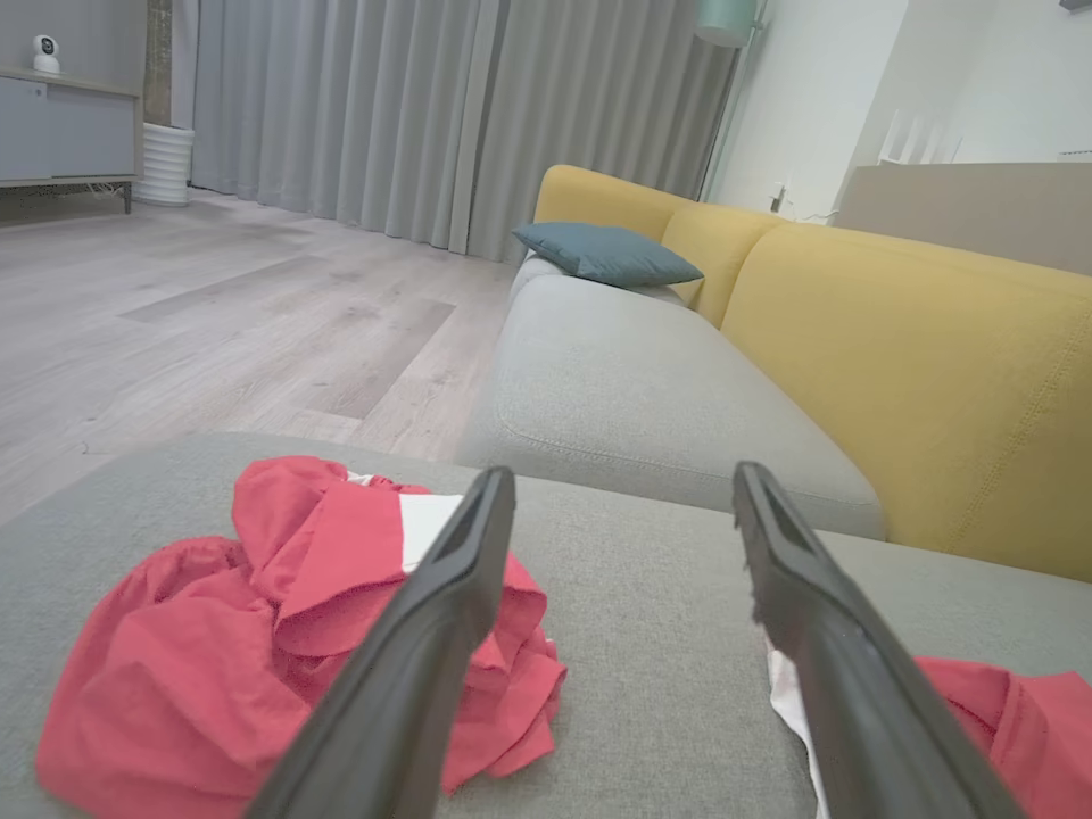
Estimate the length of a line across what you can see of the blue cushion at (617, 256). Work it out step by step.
Physical size ≈ 65.1 cm
Endpoints: (513, 231), (703, 278)
Apparent size = √((703 - 513)² + (278 - 231)²) = 196 px
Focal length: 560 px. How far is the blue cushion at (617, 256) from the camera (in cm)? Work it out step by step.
Distance = focal length × physical size / apparent size = 560 × 65.1 / 196 = 186.0 cm
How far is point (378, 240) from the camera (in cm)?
316.7
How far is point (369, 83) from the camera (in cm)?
313.9
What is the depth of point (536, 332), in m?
0.97
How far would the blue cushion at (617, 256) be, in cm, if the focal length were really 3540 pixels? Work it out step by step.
Distance = focal length × physical size / apparent size = 3540 × 65.1 / 196 = 1175.8 cm
